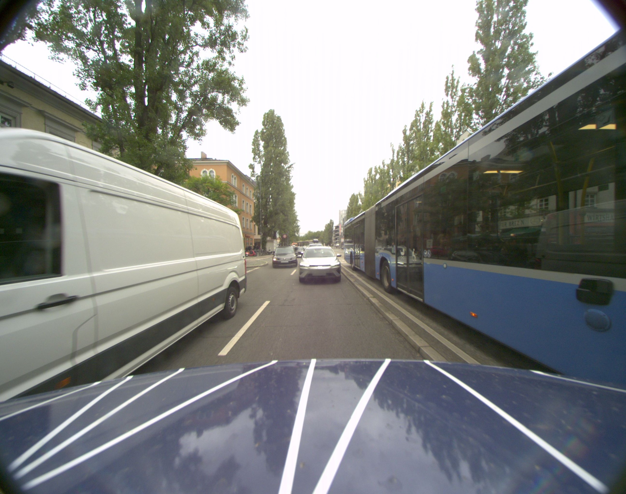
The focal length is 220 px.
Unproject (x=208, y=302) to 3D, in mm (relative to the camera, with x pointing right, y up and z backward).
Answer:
(-1854, -922, -3850)

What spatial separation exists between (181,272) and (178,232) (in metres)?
0.57

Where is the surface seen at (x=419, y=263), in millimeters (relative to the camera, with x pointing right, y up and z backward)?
(2007, -265, -4207)

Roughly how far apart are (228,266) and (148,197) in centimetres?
229

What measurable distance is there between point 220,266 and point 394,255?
4.07 meters

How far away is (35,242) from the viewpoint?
5.71ft

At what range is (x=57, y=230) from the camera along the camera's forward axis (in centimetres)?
170

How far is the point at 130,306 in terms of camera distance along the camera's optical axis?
7.36 ft

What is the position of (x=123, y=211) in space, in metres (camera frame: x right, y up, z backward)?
(-2.01, 0.40, -2.31)

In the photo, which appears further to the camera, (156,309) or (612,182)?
(612,182)

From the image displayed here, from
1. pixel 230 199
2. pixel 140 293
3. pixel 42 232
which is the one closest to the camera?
pixel 42 232

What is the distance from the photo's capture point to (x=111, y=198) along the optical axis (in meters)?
2.20

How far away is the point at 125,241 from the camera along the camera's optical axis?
7.49 feet

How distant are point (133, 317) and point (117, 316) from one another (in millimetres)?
183

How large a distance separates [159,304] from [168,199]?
146cm

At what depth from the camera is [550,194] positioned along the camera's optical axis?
3.29m

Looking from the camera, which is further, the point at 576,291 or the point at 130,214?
the point at 130,214

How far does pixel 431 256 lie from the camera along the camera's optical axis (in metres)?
4.10

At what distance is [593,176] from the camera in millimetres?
3096

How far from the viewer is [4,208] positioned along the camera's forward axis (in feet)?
4.92

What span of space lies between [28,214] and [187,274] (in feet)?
5.87

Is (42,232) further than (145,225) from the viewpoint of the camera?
No

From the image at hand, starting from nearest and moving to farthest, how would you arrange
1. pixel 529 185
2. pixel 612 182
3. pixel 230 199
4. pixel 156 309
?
1. pixel 156 309
2. pixel 529 185
3. pixel 612 182
4. pixel 230 199
